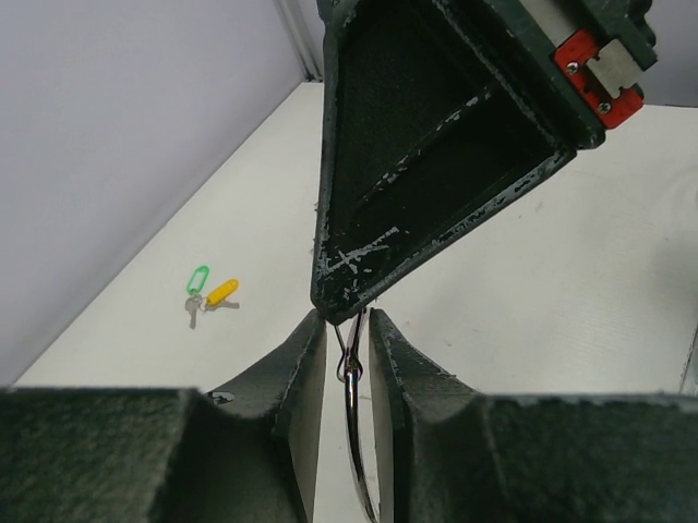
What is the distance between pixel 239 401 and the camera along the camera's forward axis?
0.070m

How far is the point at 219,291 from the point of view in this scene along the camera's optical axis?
0.568m

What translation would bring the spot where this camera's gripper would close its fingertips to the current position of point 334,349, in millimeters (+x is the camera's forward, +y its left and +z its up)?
(317, 17, -73)

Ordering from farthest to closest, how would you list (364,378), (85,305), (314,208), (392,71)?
(85,305), (314,208), (364,378), (392,71)

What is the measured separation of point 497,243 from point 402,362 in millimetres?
418

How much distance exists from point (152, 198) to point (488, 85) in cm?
70.8

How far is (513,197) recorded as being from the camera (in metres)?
0.104

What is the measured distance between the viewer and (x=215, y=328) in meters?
0.538

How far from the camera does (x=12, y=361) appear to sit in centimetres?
60.3

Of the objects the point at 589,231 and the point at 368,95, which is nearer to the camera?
the point at 368,95

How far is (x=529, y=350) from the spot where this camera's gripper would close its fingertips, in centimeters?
30.7

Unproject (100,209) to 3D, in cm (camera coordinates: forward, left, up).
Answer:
(64.6, 37.9, 8.5)

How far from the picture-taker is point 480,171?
109 millimetres

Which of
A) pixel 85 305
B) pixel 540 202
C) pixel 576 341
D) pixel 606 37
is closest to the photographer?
pixel 606 37

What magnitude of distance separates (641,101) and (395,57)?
0.182ft

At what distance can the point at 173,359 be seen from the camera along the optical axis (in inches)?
20.82

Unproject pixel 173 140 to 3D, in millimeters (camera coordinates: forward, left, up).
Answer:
(706, 291, 209)

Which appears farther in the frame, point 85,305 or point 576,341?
point 85,305

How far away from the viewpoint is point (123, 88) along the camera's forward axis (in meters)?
0.624

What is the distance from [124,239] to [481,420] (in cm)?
75.1

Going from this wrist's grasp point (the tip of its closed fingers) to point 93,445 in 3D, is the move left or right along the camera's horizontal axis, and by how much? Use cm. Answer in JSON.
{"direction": "left", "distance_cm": 1.9}

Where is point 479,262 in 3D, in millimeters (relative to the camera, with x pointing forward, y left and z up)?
(473, -144, 4)

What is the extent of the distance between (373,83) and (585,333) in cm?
36.9

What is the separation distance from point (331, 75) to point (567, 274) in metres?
0.399

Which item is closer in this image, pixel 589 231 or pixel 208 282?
pixel 589 231

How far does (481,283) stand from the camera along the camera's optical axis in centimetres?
45.7

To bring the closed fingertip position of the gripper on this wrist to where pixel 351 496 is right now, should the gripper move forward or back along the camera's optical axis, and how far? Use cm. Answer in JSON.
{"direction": "forward", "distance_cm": 22.2}
